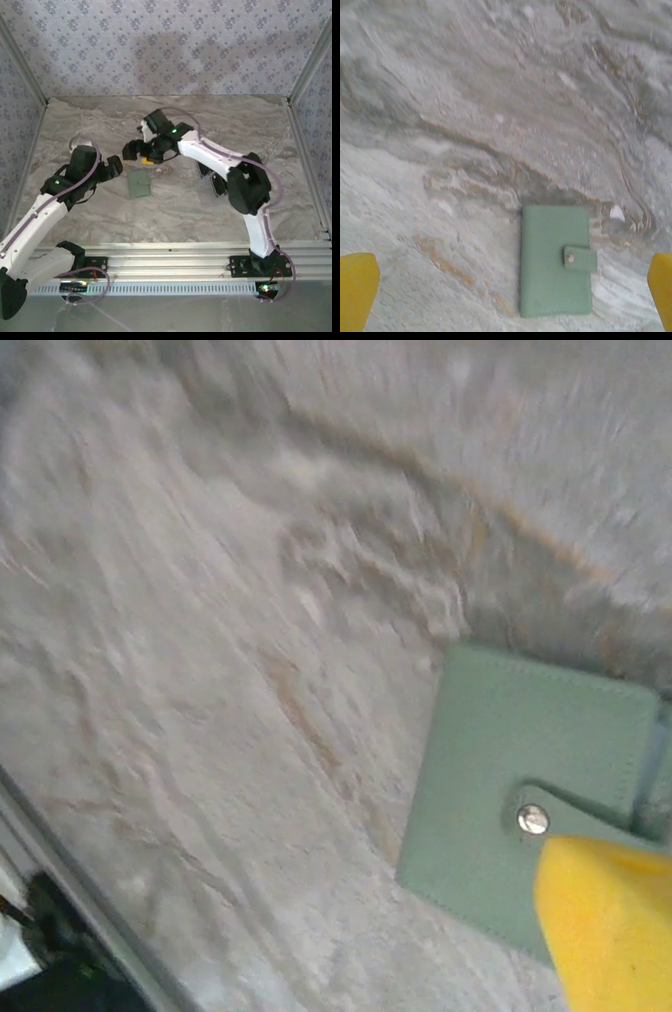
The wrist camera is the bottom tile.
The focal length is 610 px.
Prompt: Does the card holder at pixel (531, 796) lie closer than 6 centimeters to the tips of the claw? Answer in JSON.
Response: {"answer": false}

